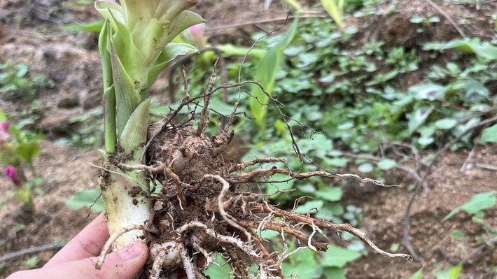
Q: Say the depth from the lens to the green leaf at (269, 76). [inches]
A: Close to 35.4 in.
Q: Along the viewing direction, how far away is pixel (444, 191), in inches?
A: Estimated at 34.5 in.
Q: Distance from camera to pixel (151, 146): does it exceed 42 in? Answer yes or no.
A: no
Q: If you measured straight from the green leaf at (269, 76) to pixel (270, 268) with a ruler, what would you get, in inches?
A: Looks like 16.0 in.
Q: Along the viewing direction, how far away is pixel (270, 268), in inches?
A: About 22.0 in from the camera.
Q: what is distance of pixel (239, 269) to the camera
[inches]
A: Somewhere near 23.4 in.
